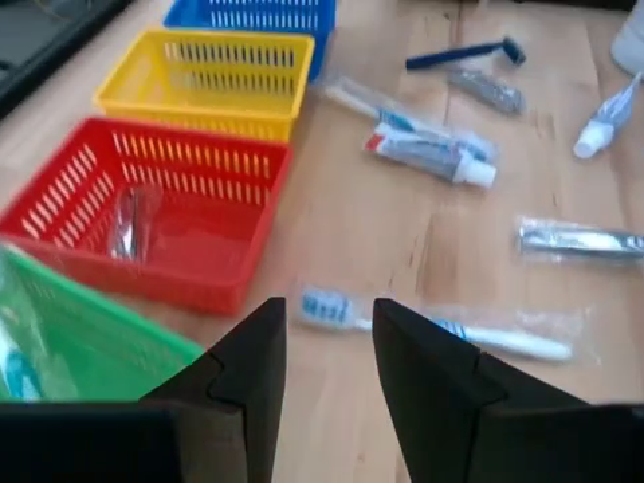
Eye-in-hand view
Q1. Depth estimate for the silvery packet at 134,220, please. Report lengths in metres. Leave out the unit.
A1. 0.297

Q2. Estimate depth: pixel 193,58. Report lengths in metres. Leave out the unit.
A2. 0.379

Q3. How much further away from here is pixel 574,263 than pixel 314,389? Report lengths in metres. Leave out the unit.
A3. 0.061

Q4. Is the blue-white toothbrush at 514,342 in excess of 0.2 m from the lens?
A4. yes

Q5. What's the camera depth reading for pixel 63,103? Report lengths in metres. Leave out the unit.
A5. 0.393

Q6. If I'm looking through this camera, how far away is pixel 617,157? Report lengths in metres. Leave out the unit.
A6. 0.368

